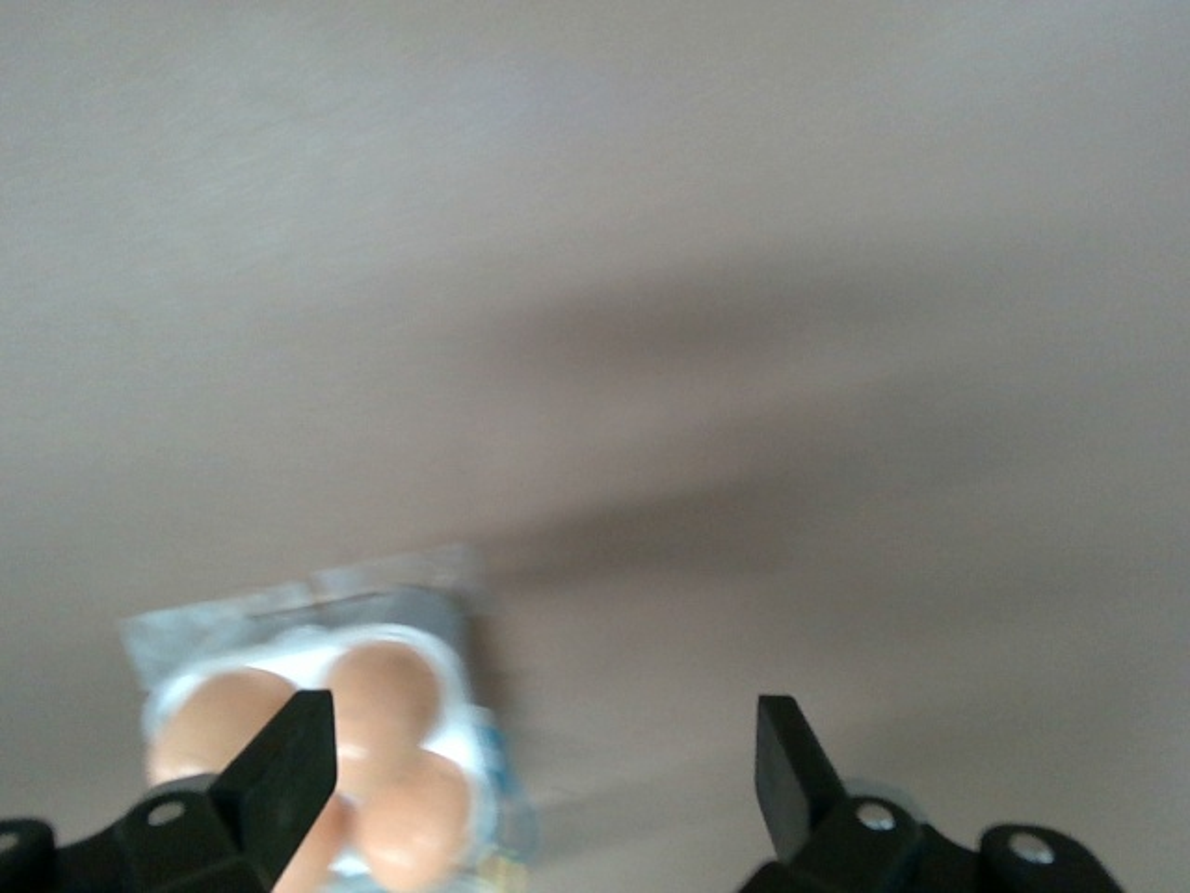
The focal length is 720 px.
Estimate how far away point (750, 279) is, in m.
0.24
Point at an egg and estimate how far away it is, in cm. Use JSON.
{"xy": [382, 683], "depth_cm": 23.0}
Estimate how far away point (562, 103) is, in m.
0.23
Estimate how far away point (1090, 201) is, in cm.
24.6
